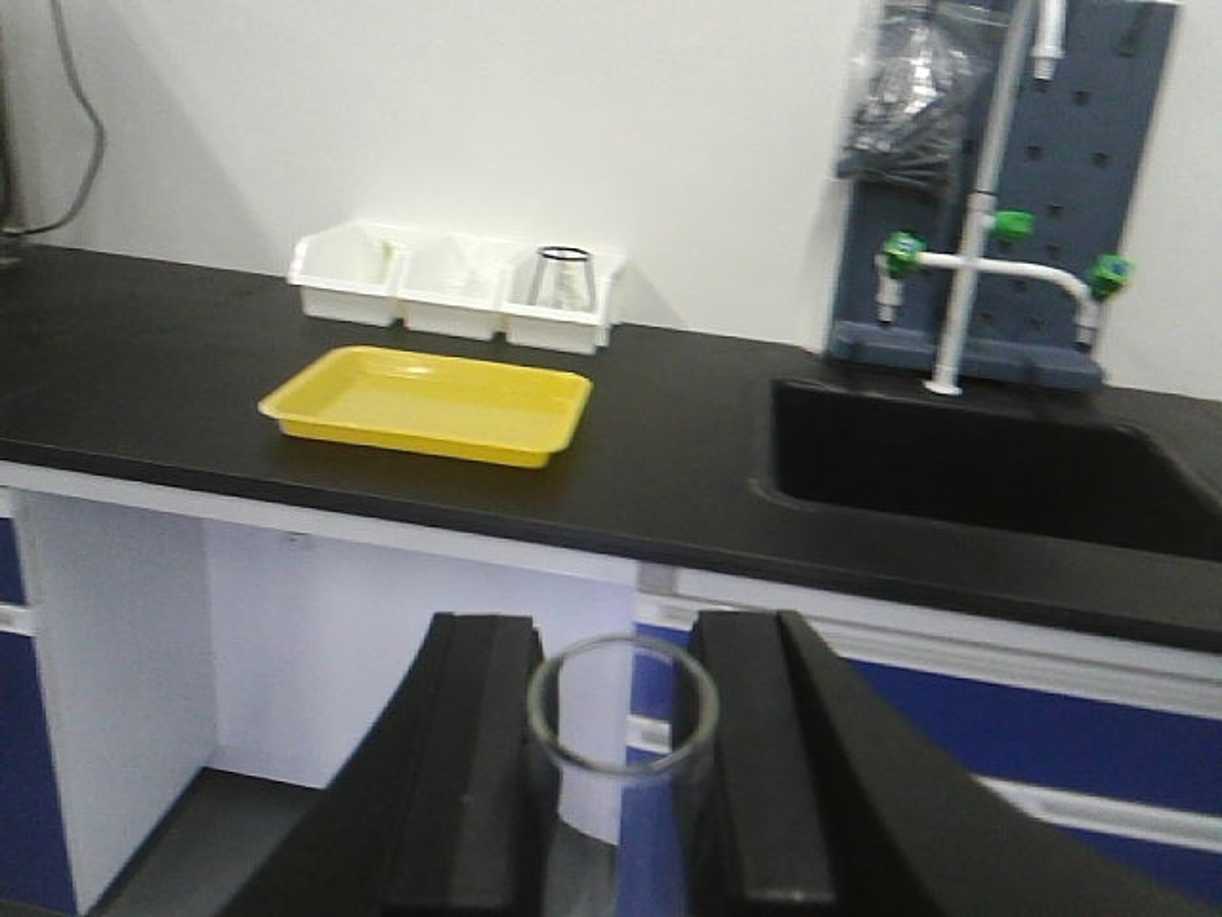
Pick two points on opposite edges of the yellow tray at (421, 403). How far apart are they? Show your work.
True size ~ 33.9 cm
Endpoints: (282, 384), (576, 424)
Size in pixels = sqrt((576 - 282)**2 + (424 - 384)**2) = 297 px
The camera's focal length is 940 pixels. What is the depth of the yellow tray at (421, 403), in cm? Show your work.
Depth = focal length * true size / size in pixels = 940 * 33.9 / 297 = 107.3 cm
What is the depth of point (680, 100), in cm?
145.6
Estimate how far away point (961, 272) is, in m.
1.326
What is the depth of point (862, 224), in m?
1.452
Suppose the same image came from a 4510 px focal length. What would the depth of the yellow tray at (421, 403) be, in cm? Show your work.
Depth = focal length * true size / size in pixels = 4510 * 33.9 / 297 = 514.8 cm
